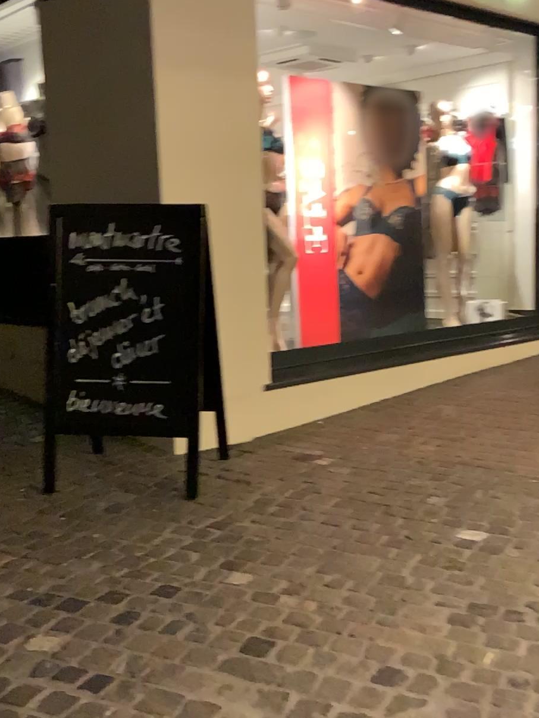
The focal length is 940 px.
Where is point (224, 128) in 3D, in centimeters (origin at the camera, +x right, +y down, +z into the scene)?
(-22, -116, 474)

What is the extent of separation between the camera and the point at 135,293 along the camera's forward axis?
4022 millimetres

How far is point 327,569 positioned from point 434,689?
81cm

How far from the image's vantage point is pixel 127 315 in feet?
13.2

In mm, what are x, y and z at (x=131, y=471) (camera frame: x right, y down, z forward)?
(-626, 510, 4328)

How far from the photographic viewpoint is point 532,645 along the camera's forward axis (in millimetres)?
2646

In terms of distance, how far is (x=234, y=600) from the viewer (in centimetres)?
300

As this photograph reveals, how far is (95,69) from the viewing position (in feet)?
15.7

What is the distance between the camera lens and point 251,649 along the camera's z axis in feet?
8.81

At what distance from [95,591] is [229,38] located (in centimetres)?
289

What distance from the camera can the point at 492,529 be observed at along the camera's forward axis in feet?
11.5

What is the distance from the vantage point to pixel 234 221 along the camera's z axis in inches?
189

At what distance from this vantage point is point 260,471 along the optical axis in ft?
14.3

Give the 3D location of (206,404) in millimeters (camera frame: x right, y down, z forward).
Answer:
(-306, 224, 4665)
